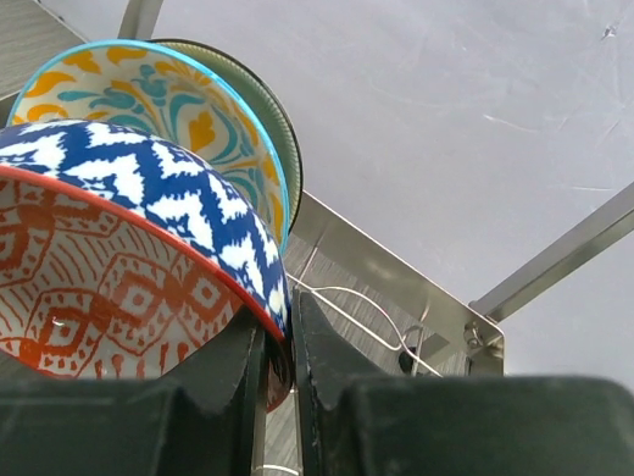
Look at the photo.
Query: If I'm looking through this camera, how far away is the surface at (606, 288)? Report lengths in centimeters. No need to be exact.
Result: 39 cm
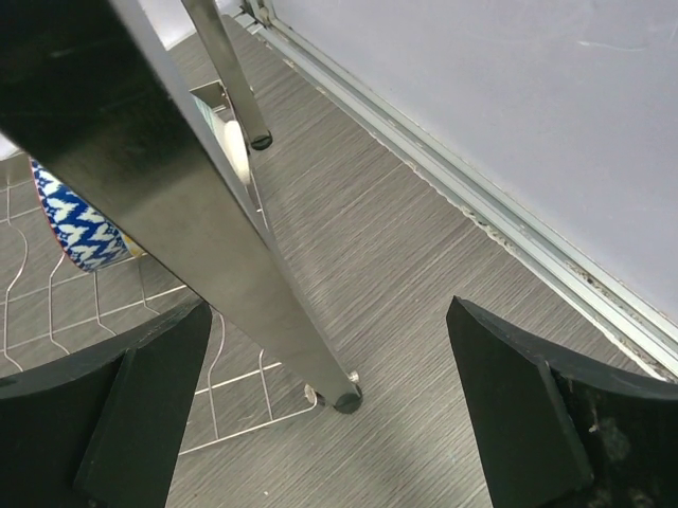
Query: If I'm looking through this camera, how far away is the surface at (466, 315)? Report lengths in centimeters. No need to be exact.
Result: 13 cm
